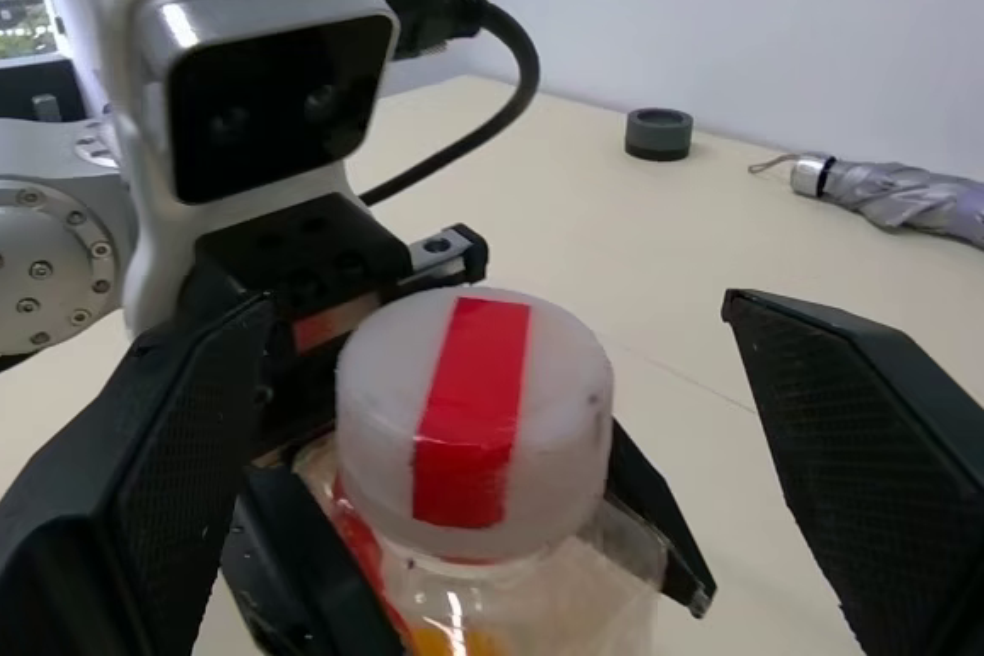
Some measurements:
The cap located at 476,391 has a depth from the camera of 9.0 cm.
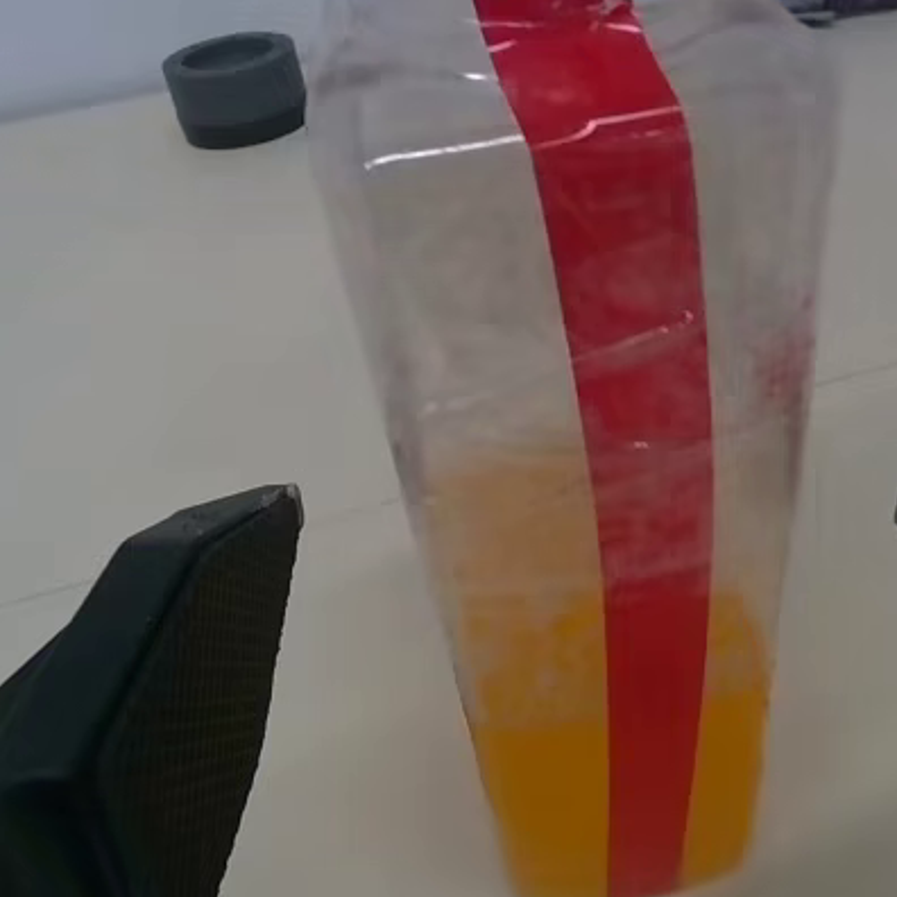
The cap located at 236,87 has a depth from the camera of 39.7 cm.
